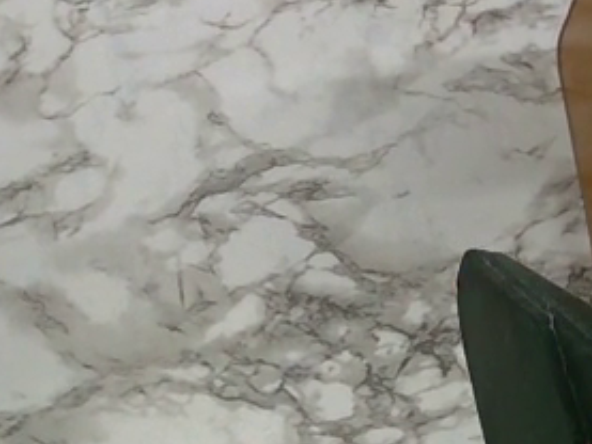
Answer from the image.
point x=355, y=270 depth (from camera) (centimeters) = 49.9
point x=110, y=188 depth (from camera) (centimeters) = 53.0
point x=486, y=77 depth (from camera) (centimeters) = 53.2
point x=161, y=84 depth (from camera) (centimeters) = 55.2
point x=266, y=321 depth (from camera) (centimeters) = 49.4
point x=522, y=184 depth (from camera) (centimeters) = 50.8
